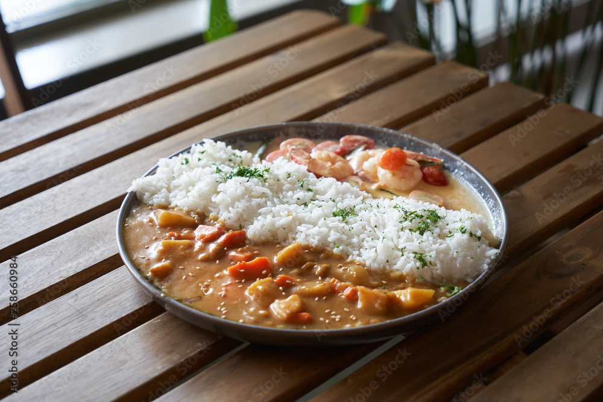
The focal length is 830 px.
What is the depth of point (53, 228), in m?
0.656
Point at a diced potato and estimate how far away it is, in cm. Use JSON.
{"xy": [411, 298], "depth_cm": 54.6}
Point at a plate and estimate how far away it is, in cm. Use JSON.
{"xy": [343, 332], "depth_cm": 51.8}
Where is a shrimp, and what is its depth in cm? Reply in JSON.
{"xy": [322, 163], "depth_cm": 68.0}
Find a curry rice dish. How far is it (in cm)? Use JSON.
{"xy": [300, 238], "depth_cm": 60.1}
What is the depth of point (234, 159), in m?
0.673
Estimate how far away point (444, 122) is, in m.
0.773
